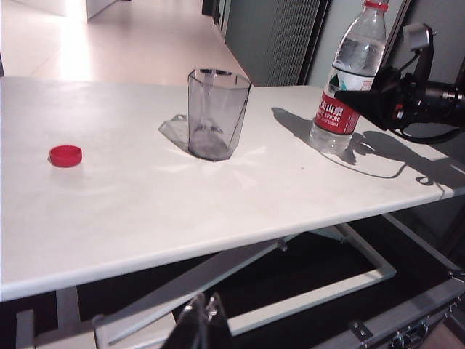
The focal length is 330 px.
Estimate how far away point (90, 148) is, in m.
0.419
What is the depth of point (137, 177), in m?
0.384
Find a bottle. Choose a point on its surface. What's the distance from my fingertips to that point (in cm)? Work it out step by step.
Where the fingertips would meet: pixel (206, 307), depth: about 9.5 cm
Bottle: pixel (359, 54), depth: about 45.4 cm
Forward = object depth - fingertip depth = 45.4 - 9.5 = 35.9 cm
Right of the fingertips: about 17.4 cm
Down from the fingertips: about -20.3 cm
Total distance = sqrt(forward^2 + right^2 + down^2) = sqrt(35.9^2 + 17.4^2 + (-20.3)^2) = 44.8 cm
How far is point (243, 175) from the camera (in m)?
0.428
